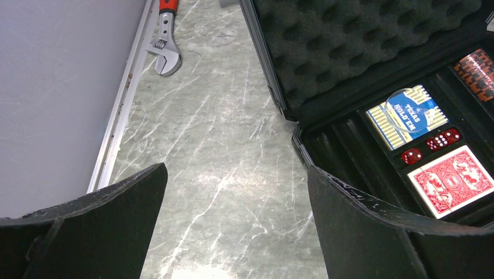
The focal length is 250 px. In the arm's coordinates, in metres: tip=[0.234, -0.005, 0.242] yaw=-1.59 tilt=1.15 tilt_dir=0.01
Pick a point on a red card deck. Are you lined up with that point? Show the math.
Red card deck: at (451, 180)
Going straight down, the gripper lands at: (253, 194)
Offset right in the image ≈ 0.263 m
Offset up in the image ≈ 0.016 m
Image right, in the arm's axes = (cos(yaw), sin(yaw)) = (cos(-1.59), sin(-1.59)) = (-0.019, -1.000)
Image up, in the arm's axes = (-sin(yaw), cos(yaw)) = (1.000, -0.019)
Move = offset right · image right + offset up · image up = 0.263 · (-0.019, -1.000) + 0.016 · (1.000, -0.019) = (0.011, -0.263) m
Goal = tip + move = (0.234, -0.005) + (0.011, -0.263) = (0.245, -0.268) m
Length of the move = √(0.011² + (-0.263)²) = 0.263 m
Lined up (within 0.02 m)? 0.263 ≥ 0.02, so no
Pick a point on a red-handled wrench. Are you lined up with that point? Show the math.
Red-handled wrench: at (162, 47)
Going straight down, the gripper lands at: (253, 194)
Offset right in the image ≈ -0.161 m
Offset up in the image ≈ 0.252 m
Image right, in the arm's axes = (cos(yaw), sin(yaw)) = (cos(-1.59), sin(-1.59)) = (-0.019, -1.000)
Image up, in the arm's axes = (-sin(yaw), cos(yaw)) = (1.000, -0.019)
Move = offset right · image right + offset up · image up = -0.161 · (-0.019, -1.000) + 0.252 · (1.000, -0.019) = (0.255, 0.156) m
Goal = tip + move = (0.234, -0.005) + (0.255, 0.156) = (0.489, 0.151) m
Length of the move = √(0.255² + 0.156²) = 0.299 m
Lined up (within 0.02 m)? 0.299 ≥ 0.02, so no
